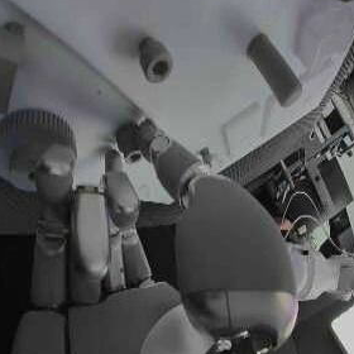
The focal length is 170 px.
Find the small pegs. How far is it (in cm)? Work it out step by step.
Position in the image: (154, 58)
Endpoints: (155, 39), (155, 82)
Span in pixels = 82 - 39 = 43 px
Actual span ≈ 1.6 cm
Depth = focal length * actual span / span in pixels = 170 * 1.6 / 43 = 6.3 cm
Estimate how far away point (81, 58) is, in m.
0.073
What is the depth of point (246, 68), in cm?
10.5
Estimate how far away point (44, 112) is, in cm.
8.8
